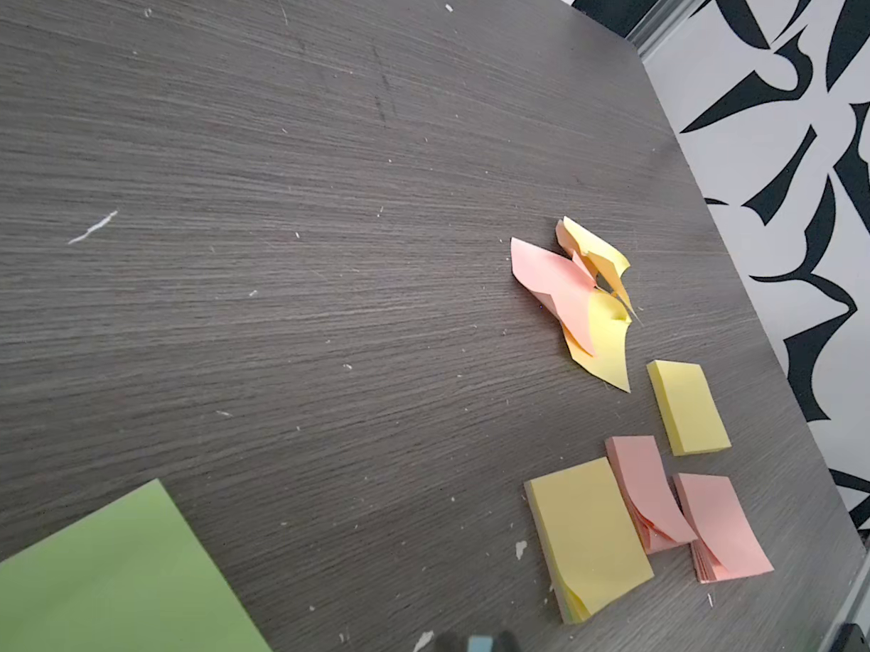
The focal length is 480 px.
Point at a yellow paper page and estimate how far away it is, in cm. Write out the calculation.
Pixel: (690, 415)
Edges: (675, 361), (702, 452)
Size in the image = √((702 - 675)² + (452 - 361)²) = 95 px
Physical size ≈ 7.7 cm
Depth = focal length × physical size / size in the image = 480 × 7.7 / 95 = 38.9 cm
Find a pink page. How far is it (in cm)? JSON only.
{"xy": [633, 453], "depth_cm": 34.2}
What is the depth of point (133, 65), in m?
0.221
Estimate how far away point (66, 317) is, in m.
0.174
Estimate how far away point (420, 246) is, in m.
0.294
